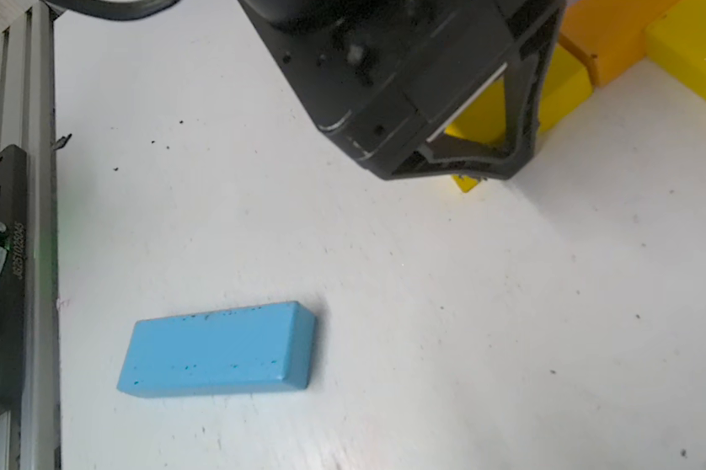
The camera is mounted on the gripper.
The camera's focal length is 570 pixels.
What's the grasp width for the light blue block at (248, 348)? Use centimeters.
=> ~3.0cm.
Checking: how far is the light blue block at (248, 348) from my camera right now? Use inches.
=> ~8.4in.
